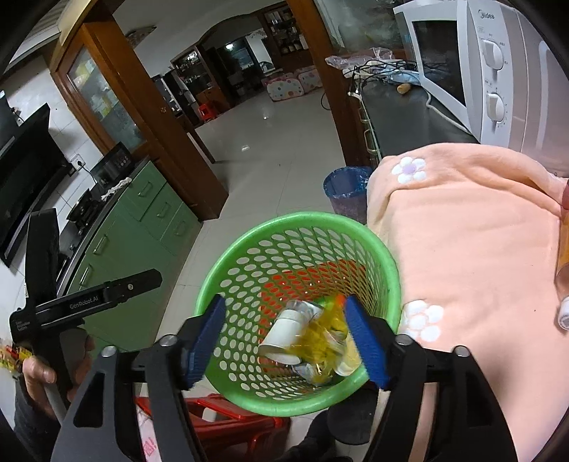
Input: Please tell me the depth of the point at [446, 330] as seen from the camera.
Output: Maybe 5 inches.
Input: Please tell me the depth of the point at [384, 243] as seen from the camera.
Output: Maybe 9 inches.
Input: Please tell me the depth of the point at [219, 109] as seen from the camera.
Output: Maybe 162 inches.
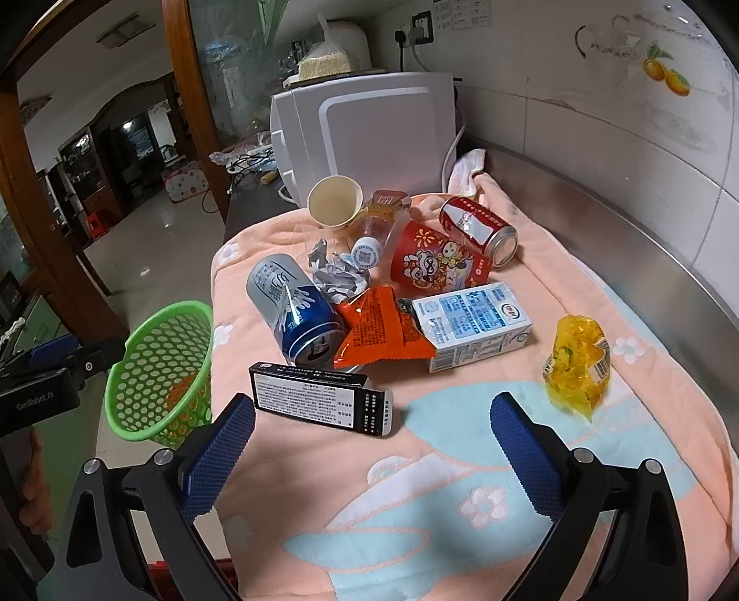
Input: Please tell me the depth of the basket seen at [161, 370] as seen from the camera.
Output: Maybe 19 inches.
Input: Please tell me the depth of the wrapper seen at [578, 365] as seen from the camera.
Output: Maybe 8 inches.
Input: Please tell me the depth of the point at [139, 438] as seen from the camera.
Output: Maybe 11 inches.
